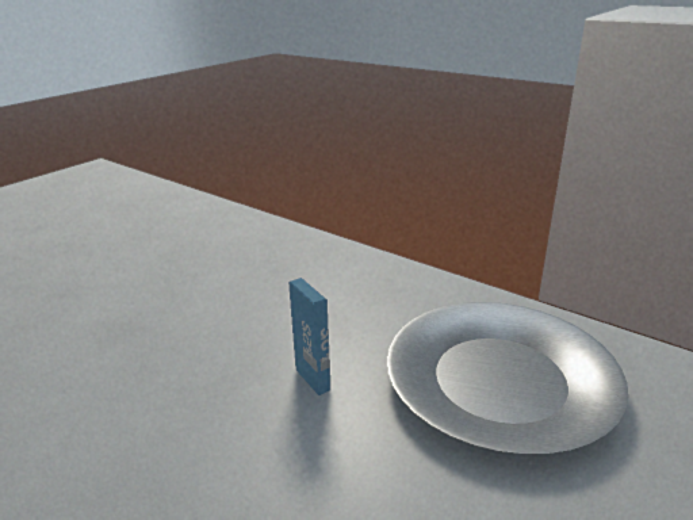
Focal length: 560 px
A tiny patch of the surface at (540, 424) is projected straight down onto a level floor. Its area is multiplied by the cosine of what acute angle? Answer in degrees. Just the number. 22
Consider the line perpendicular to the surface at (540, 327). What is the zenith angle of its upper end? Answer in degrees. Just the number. 15
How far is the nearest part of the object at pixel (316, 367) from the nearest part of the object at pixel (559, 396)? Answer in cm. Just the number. 4.0
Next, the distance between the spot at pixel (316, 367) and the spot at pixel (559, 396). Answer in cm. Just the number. 16.7
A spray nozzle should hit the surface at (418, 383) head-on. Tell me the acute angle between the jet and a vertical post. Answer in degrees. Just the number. 16
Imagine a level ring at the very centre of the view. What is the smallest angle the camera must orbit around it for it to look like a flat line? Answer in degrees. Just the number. 29
